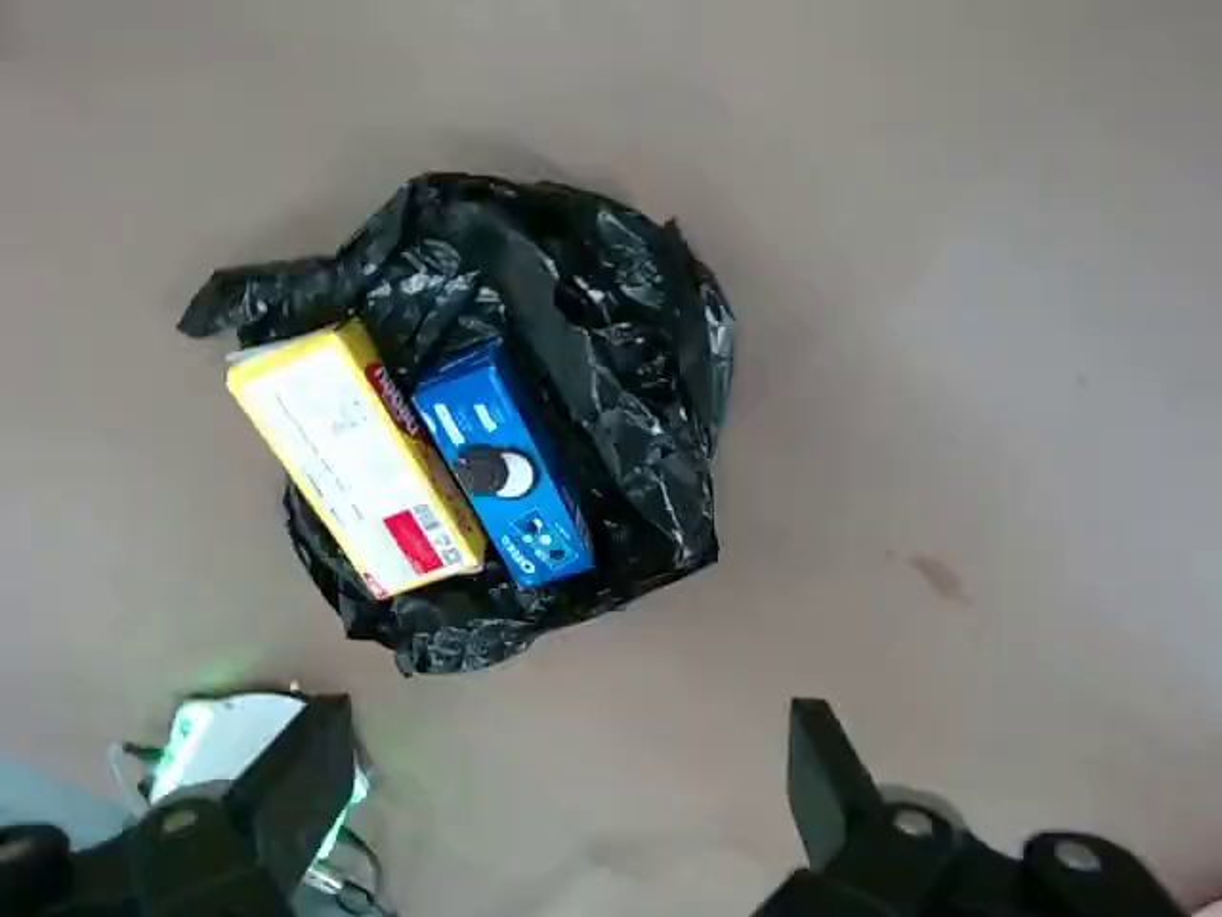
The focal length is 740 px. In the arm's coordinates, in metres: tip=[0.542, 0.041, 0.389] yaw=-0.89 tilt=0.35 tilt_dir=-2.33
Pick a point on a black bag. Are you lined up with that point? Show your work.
Black bag: pixel (611, 325)
Spot straight below the gripper: (582, 317)
Error right in the image ~ 0.017 m
Error up in the image ~ -0.006 m
Image right, in the arm's axes = (cos(yaw), sin(yaw)) = (cos(-0.89), sin(-0.89)) = (0.629, -0.777)
Image up, in the arm's axes = (-sin(yaw), cos(yaw)) = (0.777, 0.629)
Move = error right * image right + error up * image up = 0.017 * (0.629, -0.777) + (-0.006) * (0.777, 0.629) = (0.006, -0.017) m
New position = tip + move = (0.542, 0.041) + (0.006, -0.017) = (0.548, 0.024) m
Distance to move = sqrt(0.006**2 + (-0.017)**2) = 0.018 m
Lined up (within 0.02 m)? 0.018 < 0.02, so yes
